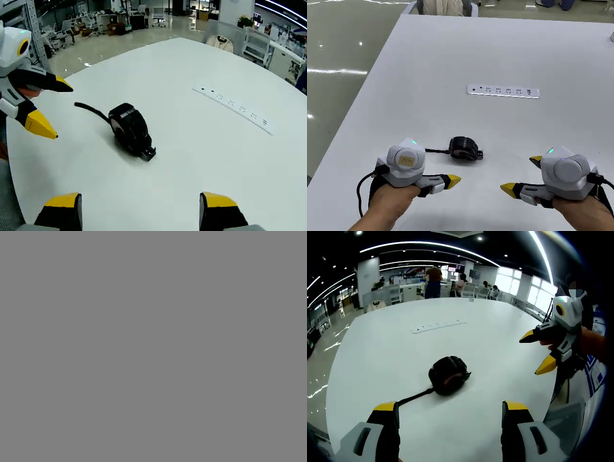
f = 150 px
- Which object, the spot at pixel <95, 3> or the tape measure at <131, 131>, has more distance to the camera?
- the spot at pixel <95, 3>
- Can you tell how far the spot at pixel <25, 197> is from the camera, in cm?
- approximately 19.1 centimetres
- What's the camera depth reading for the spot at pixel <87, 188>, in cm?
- approximately 23.0 centimetres
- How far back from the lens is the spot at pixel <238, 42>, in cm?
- approximately 121.5 centimetres
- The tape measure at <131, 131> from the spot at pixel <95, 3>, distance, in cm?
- approximately 636.5 centimetres
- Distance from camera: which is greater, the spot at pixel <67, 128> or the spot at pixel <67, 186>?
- the spot at pixel <67, 128>
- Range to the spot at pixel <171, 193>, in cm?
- approximately 23.1 centimetres
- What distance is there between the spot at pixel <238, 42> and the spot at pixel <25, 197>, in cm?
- approximately 176.9 centimetres
